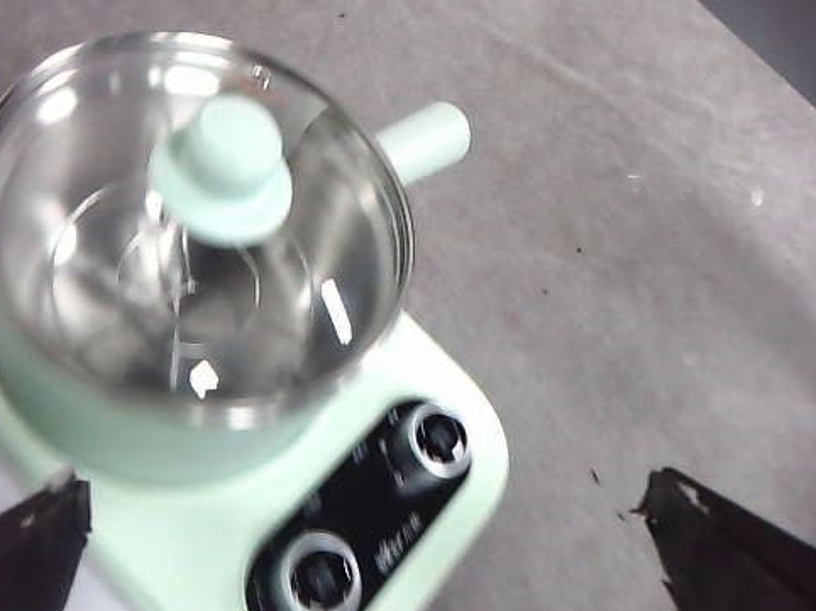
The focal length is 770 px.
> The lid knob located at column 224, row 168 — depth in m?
0.25 m.
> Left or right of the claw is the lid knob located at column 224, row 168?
Left.
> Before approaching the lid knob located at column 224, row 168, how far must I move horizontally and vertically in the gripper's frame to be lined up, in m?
Left by 0.05 m; up by 0.03 m.
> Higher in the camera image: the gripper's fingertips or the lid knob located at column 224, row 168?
The lid knob located at column 224, row 168.
